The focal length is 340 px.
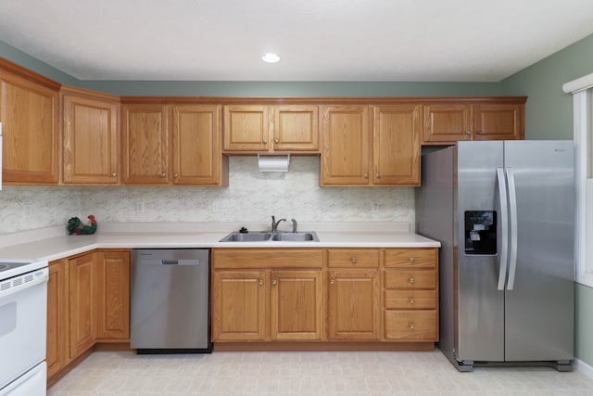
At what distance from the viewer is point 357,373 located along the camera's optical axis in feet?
8.29

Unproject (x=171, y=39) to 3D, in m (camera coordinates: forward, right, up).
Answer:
(2.51, -0.91, 1.16)

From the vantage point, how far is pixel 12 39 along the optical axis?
8.25 ft

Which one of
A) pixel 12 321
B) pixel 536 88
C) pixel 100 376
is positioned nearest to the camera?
pixel 12 321

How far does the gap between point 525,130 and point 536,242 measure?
1.19 meters

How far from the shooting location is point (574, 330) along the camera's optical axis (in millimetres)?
2543

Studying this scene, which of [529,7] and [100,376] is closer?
[529,7]

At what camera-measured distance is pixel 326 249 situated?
282 centimetres

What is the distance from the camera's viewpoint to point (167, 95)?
11.0 feet

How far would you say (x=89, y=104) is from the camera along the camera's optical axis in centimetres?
293

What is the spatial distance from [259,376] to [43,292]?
4.96ft

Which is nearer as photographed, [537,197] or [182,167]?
[537,197]

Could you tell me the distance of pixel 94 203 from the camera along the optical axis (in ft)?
11.4

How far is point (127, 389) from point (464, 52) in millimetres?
3501

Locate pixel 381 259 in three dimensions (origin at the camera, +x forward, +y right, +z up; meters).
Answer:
(2.81, 0.69, -0.50)

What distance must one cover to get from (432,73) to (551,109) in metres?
1.01

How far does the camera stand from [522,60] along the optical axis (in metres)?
2.91

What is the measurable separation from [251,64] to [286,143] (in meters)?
0.74

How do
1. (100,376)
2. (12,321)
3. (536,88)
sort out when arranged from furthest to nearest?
(536,88)
(100,376)
(12,321)

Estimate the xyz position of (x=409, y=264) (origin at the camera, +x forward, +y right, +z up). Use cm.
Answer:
(281, 92, -54)

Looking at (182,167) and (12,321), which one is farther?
(182,167)

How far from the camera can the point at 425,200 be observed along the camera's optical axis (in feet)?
10.4

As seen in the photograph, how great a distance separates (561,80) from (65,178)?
159 inches
